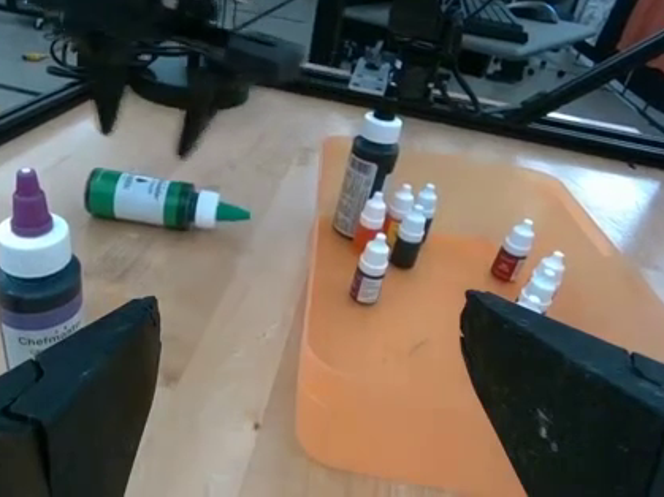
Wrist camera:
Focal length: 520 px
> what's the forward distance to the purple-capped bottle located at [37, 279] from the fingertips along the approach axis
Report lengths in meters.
~0.086 m
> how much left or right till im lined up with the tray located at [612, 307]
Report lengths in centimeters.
Right 20.1 cm
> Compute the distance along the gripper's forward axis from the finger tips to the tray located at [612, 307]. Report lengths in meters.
~0.172 m
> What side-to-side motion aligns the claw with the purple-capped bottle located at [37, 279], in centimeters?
Left 9.9 cm
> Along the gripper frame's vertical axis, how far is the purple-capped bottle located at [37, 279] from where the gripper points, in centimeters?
Down 3.7 cm
